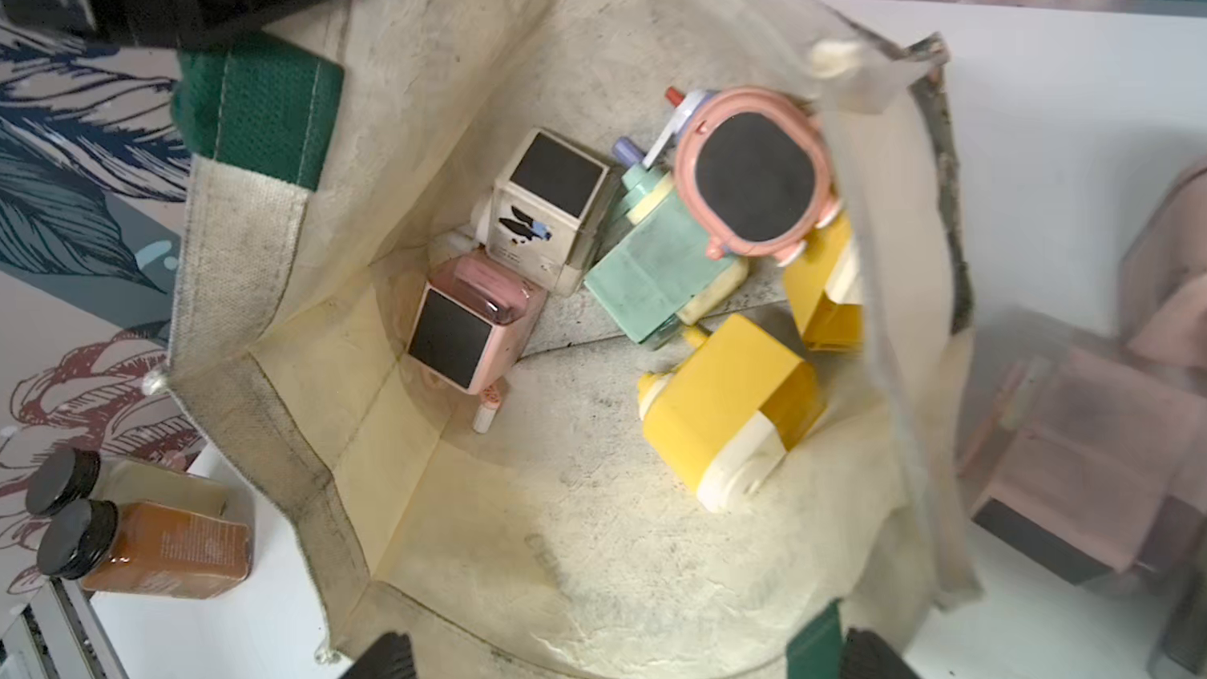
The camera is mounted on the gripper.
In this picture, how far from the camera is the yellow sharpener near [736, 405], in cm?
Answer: About 27.7 cm.
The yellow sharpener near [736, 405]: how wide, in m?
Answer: About 0.083 m.
